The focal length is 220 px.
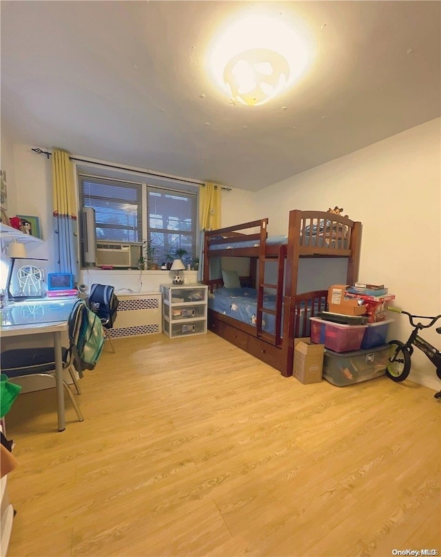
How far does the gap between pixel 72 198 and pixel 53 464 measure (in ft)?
9.38

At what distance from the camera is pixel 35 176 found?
2803 mm

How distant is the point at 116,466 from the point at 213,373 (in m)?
1.15

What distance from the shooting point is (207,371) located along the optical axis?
7.58 ft

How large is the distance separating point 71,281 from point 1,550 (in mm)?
2356

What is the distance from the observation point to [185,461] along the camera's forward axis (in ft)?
4.22

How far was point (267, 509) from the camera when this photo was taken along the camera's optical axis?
3.44 feet

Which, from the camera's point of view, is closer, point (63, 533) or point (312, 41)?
point (63, 533)

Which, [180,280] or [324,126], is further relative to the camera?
[180,280]

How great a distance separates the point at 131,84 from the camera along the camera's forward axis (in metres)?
1.71

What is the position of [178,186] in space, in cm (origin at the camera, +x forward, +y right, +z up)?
(380, -72, 158)

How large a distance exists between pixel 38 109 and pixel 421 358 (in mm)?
4326

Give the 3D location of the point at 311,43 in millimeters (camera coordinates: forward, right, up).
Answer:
(1363, 562, 1445)

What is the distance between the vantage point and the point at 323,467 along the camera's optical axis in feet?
4.15

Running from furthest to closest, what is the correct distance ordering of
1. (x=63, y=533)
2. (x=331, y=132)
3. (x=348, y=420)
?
1. (x=331, y=132)
2. (x=348, y=420)
3. (x=63, y=533)

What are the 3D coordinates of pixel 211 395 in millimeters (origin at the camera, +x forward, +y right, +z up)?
(1906, -80, -1005)

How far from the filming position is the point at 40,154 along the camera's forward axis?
9.18ft

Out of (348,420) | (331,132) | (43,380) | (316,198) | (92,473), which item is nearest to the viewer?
(92,473)

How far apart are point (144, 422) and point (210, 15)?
2550 mm

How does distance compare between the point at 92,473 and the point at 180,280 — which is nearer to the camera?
the point at 92,473

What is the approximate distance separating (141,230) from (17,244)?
1619mm

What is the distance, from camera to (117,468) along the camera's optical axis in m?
1.24

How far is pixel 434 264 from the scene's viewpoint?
2.07m
